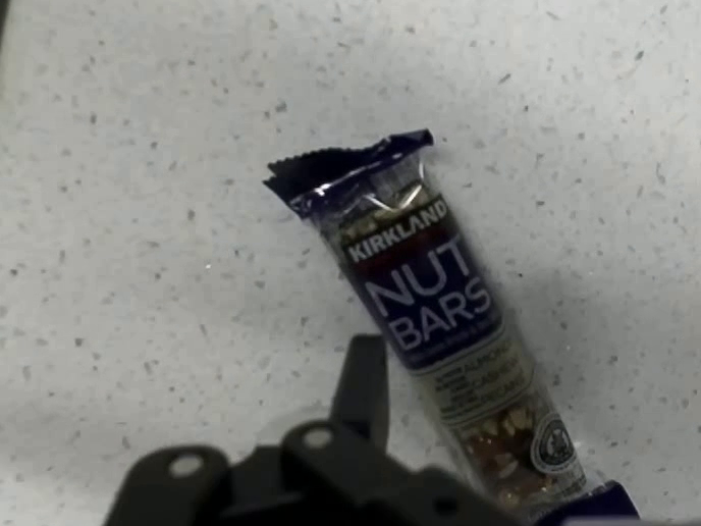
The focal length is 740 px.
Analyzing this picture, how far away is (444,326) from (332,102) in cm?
7.2

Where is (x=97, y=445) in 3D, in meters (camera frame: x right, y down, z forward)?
(-0.081, 0.059, 0.252)

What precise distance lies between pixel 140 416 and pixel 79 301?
0.138 feet

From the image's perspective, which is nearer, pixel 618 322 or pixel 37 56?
pixel 37 56

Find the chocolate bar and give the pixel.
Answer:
(454,324)

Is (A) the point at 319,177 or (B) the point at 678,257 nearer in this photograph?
(A) the point at 319,177

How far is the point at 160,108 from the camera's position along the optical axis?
21.7 cm

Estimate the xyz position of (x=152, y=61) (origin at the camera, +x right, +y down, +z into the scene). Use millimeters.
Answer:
(-53, -55, 213)

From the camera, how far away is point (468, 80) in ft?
0.699

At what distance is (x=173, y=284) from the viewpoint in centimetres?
23.4

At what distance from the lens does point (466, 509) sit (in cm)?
8.8

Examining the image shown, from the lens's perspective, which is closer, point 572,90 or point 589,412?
point 572,90

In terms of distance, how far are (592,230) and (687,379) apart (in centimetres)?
6.6

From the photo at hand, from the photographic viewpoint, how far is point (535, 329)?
0.238 m

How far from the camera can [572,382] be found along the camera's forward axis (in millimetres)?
244

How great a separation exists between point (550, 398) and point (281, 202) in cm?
11.0

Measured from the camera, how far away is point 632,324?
0.237 m

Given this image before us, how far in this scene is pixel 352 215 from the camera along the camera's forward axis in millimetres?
210
